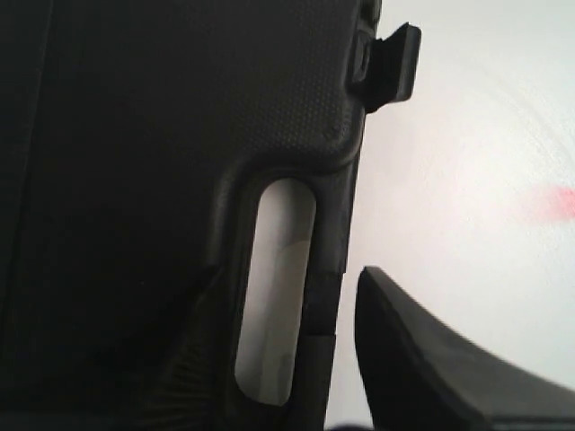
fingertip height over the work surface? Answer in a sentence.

The tool tip's height over the work surface is 3.1 inches.

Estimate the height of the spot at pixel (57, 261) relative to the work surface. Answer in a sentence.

The spot at pixel (57, 261) is 1.9 inches above the work surface.

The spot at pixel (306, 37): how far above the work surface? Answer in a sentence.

The spot at pixel (306, 37) is 2.1 inches above the work surface.

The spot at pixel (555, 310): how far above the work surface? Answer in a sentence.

Measured up from the work surface, the spot at pixel (555, 310) is at 0.0 inches.

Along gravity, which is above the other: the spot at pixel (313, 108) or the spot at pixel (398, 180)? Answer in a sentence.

The one that's higher is the spot at pixel (313, 108).

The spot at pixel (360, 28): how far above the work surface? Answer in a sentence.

Relative to the work surface, the height of the spot at pixel (360, 28) is 2.0 inches.

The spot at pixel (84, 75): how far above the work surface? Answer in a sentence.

Measured up from the work surface, the spot at pixel (84, 75) is at 2.0 inches.

